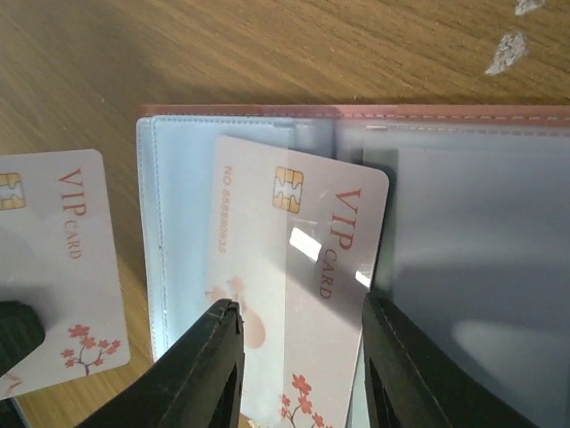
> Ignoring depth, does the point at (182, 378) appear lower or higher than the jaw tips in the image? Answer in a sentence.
The point at (182, 378) is lower in the image.
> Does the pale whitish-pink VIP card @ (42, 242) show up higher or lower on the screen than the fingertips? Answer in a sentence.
The pale whitish-pink VIP card @ (42, 242) is higher in the photo.
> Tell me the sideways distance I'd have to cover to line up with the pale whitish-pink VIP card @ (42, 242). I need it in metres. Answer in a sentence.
The horizontal offset in the image from the tool tip to the pale whitish-pink VIP card @ (42, 242) is 0.082 metres to the left.
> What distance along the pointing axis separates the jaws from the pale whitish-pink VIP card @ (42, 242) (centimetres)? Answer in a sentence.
The pale whitish-pink VIP card @ (42, 242) lies ahead of the gripper tips, along the gripper axis, by 3.3 centimetres.
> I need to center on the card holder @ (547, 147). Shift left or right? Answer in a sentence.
To reach the card holder @ (547, 147), the hand has to go right.
